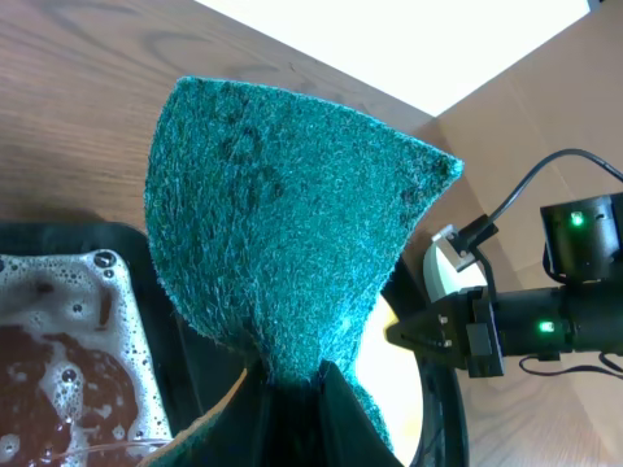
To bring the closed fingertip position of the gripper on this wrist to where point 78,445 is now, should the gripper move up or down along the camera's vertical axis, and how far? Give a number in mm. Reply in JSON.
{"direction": "down", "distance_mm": 72}

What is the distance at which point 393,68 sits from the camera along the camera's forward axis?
77.6 cm

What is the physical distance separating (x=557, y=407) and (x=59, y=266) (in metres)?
0.823

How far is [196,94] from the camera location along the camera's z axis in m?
0.093

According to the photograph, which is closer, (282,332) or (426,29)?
(282,332)

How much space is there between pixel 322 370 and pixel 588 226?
32.0 centimetres

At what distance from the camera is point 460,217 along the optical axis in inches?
31.78

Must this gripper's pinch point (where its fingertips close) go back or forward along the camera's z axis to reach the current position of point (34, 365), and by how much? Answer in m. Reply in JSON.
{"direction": "forward", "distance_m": 0.110}

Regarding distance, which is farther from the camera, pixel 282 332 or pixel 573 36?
pixel 573 36

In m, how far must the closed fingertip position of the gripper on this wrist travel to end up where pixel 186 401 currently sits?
0.188

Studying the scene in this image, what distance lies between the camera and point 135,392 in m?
0.235

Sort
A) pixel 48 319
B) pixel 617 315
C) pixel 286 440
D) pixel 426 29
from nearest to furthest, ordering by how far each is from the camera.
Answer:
pixel 286 440, pixel 48 319, pixel 617 315, pixel 426 29

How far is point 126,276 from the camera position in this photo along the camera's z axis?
25.7cm

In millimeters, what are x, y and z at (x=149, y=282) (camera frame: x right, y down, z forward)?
(-103, 31, 264)

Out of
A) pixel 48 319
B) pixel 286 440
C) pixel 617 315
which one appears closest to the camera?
pixel 286 440

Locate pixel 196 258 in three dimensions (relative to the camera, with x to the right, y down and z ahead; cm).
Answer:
(-2.5, 0.6, 9.2)

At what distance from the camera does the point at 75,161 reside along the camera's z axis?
0.285 metres

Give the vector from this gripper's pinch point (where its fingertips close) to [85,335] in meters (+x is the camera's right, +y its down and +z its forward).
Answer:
(-0.122, 0.023, 0.133)

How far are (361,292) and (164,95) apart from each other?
13.90 inches

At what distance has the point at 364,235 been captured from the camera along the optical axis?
9.3cm

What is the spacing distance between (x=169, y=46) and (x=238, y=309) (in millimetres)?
410

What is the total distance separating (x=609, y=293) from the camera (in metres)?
0.331

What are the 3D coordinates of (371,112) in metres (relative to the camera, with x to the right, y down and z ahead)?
(0.105, -0.213, 0.746)

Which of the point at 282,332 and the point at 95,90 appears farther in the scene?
the point at 95,90

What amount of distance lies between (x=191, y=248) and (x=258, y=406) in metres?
0.038

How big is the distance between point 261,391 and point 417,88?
88.4 cm

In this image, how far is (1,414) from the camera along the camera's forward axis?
0.188 metres
